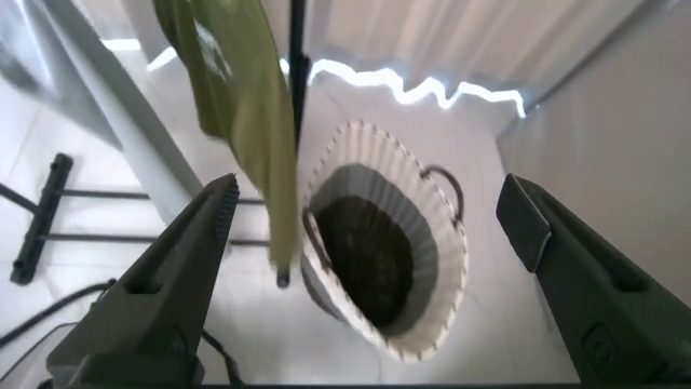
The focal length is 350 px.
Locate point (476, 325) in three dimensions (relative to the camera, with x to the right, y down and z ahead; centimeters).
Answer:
(43.9, 44.0, 114.8)

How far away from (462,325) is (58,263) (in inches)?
49.17

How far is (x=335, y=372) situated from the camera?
102.1 centimetres

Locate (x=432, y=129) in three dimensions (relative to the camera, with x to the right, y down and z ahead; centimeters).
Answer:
(36.7, -26.6, 145.3)

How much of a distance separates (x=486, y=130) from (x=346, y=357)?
1082 millimetres

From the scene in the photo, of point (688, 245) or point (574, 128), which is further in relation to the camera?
point (574, 128)

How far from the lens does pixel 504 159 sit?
1443 millimetres

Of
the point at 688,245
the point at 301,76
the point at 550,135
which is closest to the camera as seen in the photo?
the point at 301,76

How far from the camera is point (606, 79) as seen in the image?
1.058m

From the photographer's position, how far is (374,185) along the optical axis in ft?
3.315

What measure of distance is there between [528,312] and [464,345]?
27.3cm

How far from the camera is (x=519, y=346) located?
1146 mm

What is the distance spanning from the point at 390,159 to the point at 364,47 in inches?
26.13

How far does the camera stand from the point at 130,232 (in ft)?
3.493

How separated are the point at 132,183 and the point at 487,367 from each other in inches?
50.99

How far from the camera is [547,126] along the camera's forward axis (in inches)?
49.29

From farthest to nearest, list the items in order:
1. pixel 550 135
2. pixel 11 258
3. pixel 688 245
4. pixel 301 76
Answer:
pixel 550 135, pixel 11 258, pixel 688 245, pixel 301 76

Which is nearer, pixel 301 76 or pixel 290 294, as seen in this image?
pixel 301 76

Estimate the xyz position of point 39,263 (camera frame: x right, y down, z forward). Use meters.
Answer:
(-0.878, 0.203, 0.984)

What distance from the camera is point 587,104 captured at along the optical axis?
1.109m

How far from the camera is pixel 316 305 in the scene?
1.082 m

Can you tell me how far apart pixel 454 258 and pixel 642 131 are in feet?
2.215

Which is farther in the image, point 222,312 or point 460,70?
point 460,70
